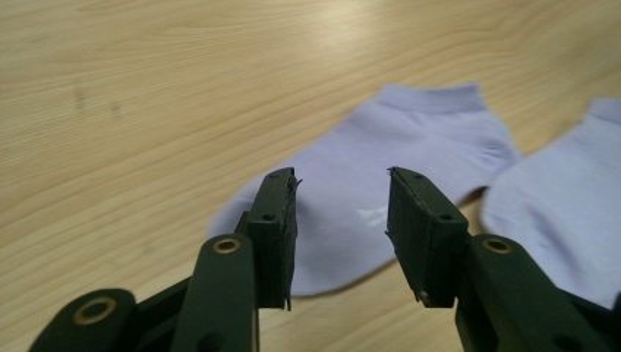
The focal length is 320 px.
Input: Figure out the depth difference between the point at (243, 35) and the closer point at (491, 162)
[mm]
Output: approx. 56 mm
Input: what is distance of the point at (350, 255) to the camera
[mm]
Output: approx. 153 mm
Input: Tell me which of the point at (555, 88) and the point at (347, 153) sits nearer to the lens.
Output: the point at (347, 153)
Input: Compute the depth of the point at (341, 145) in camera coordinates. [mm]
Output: approx. 189 mm
